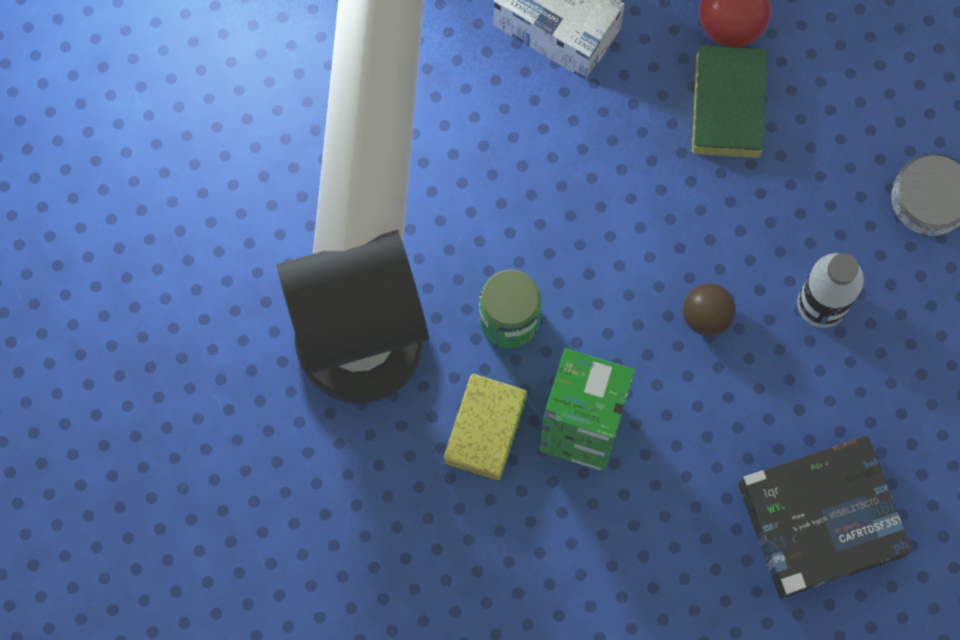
So how far away from us is the bottle at [830, 290] in this picture? A rough figure will do. Use a full sentence. -> By my estimate, the bottle at [830, 290] is 8 ft from the camera.
Judging from the image, how far is the can at [928, 194] from the sponge at [485, 427]? A rough figure will do. Use a full sentence. -> Measured in 3D, the distance from the can at [928, 194] to the sponge at [485, 427] is 2 ft.
please estimate depth for the sponge at [485, 427]
A rough figure will do. Use a full sentence. -> The z-distance from the camera to the sponge at [485, 427] is 8 ft.
